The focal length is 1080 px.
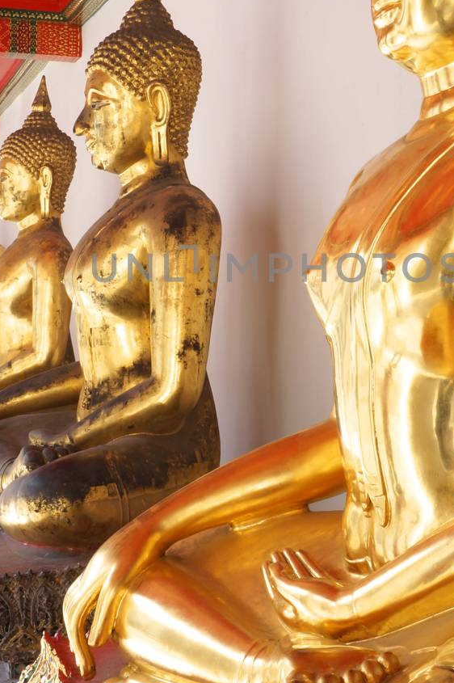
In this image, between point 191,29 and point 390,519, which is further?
point 191,29

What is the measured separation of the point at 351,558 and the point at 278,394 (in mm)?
1353

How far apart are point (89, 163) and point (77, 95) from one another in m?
0.43

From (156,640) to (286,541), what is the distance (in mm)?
267

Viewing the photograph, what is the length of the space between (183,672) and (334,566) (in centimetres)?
26

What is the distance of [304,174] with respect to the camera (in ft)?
8.84

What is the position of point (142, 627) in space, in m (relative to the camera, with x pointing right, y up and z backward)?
(-0.11, -0.38, -1.48)

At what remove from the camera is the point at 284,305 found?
2.81m

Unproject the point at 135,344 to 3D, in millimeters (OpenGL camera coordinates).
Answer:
(-211, -6, -2515)

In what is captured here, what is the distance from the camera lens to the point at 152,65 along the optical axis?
2.50 meters

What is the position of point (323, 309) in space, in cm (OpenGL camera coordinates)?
(14, 5, -159)

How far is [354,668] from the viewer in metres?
1.10

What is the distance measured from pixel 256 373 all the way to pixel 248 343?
0.10 m

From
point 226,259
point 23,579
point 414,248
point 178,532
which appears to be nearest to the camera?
point 414,248

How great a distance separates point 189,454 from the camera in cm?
236

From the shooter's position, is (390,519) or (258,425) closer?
(390,519)

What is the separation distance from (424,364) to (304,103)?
4.84 feet

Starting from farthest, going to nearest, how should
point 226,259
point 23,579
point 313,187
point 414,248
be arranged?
point 226,259
point 313,187
point 23,579
point 414,248

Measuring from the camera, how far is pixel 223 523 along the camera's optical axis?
1.65 meters

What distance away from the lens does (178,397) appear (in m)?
2.37

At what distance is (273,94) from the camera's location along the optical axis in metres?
2.86

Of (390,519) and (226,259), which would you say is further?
(226,259)

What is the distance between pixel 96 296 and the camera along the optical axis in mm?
2524
